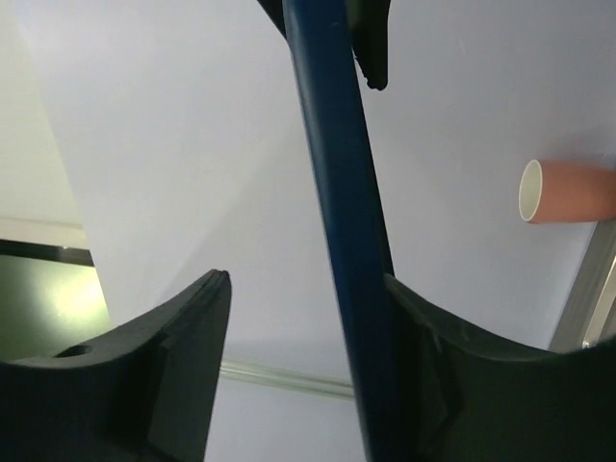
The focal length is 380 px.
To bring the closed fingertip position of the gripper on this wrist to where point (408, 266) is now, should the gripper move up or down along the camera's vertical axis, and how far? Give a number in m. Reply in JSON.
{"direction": "down", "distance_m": 0.040}

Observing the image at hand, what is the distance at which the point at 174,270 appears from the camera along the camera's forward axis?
80.6 cm

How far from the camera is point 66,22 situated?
0.614 meters

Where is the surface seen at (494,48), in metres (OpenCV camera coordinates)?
(0.243, -0.242, 0.491)

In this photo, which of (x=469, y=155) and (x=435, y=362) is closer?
(x=435, y=362)

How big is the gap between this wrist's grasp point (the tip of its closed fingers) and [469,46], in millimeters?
487

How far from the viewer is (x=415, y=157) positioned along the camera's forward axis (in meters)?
0.579

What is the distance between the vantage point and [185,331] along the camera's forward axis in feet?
0.311

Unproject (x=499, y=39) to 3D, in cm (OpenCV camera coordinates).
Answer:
(24.7, -25.1, 48.5)

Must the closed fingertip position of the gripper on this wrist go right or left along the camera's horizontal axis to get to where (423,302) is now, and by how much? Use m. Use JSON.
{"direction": "right", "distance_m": 0.036}

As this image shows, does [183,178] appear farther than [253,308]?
No

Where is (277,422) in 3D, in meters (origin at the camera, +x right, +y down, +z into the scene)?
(-0.072, 0.433, 0.862)

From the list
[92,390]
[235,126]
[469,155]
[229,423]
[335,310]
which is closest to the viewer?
[92,390]

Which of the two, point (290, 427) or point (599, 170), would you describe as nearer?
point (599, 170)

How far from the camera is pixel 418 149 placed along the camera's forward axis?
573 mm

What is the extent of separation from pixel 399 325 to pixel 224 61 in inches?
22.68

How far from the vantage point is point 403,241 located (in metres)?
0.649

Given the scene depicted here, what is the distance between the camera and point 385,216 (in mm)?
635

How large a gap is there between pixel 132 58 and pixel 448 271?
64.0 centimetres

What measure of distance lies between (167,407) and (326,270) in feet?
2.076

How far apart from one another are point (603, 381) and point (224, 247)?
0.733 metres

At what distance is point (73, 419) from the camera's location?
55mm

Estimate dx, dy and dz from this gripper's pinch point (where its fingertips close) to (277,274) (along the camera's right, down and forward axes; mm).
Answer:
(-58, 64, 595)

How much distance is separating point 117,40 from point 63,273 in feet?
2.326

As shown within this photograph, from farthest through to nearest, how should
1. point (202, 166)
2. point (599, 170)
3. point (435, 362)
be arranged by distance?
point (202, 166), point (599, 170), point (435, 362)

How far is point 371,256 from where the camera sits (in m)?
0.122

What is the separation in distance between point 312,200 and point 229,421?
0.598 meters
